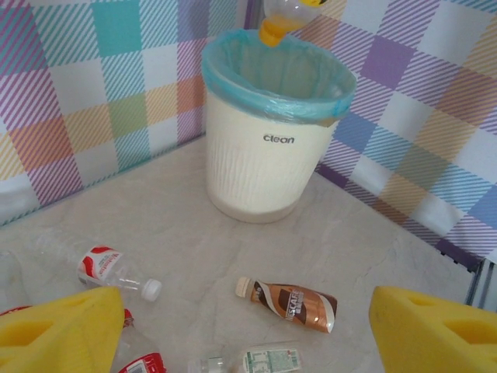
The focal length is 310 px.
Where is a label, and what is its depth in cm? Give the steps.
Position in the image: (266, 360)
Edges: (243, 362), (299, 360)
Span in the image = sqrt((299 - 243)^2 + (362 - 360)^2) = 56 px
True span: about 7.7 cm
Distance from the camera = focal length * true span / span in the image = 310 * 7.7 / 56 = 42.6 cm
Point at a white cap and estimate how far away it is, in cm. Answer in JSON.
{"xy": [151, 291], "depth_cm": 46.3}
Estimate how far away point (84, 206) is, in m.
0.613
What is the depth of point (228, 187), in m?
0.596
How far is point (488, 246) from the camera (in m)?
0.668
